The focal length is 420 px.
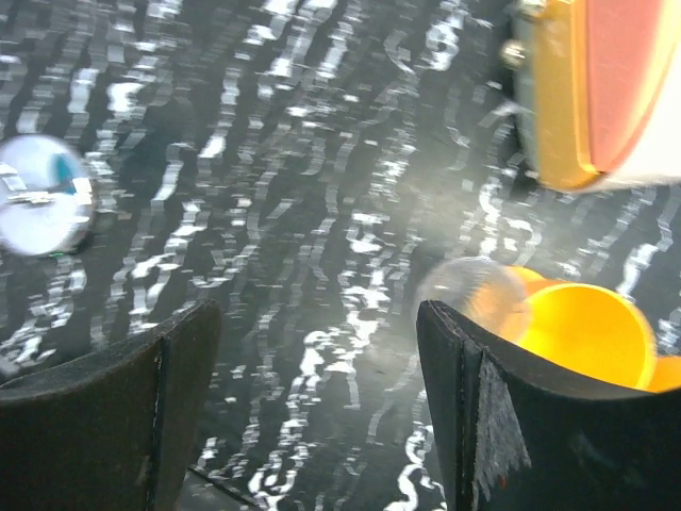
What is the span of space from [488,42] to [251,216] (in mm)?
287

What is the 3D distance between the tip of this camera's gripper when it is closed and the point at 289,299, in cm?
29.8

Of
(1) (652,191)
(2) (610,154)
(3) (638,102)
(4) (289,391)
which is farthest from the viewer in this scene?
(4) (289,391)

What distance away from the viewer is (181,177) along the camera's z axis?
0.457m

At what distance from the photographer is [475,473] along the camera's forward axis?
9.3cm

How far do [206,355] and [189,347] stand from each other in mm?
18

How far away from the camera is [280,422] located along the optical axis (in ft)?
1.493

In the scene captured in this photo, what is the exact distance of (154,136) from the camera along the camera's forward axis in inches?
18.10

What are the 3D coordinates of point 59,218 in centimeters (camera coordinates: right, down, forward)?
(-31.8, -4.6, 46.7)

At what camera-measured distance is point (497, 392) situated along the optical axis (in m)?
0.081

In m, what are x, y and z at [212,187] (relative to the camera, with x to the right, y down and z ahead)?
(-0.139, -0.077, 0.451)

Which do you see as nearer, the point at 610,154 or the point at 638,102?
the point at 638,102

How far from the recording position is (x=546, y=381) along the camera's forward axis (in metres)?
0.075

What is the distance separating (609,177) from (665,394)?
0.714 feet

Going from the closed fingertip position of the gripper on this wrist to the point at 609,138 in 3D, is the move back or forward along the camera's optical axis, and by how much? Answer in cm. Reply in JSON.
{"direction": "forward", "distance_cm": 5.1}

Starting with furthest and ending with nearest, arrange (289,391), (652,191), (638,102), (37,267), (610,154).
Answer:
(37,267), (289,391), (652,191), (610,154), (638,102)

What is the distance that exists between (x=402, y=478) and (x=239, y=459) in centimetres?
18.2

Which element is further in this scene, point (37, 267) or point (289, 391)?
point (37, 267)

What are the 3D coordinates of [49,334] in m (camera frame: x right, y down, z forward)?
(-0.357, 0.092, 0.507)

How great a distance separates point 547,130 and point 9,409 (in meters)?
0.305

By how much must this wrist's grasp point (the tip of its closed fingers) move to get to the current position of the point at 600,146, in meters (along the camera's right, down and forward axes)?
(0.138, -0.073, 0.058)

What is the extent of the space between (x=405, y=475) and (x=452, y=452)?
0.370m

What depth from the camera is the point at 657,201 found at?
1.211 feet

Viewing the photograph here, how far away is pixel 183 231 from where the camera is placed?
46.1cm

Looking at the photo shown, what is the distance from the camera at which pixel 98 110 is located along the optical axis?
0.471m

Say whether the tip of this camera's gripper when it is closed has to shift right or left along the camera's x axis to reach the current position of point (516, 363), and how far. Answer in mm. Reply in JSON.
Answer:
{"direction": "right", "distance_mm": 45}

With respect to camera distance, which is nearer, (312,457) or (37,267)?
(312,457)
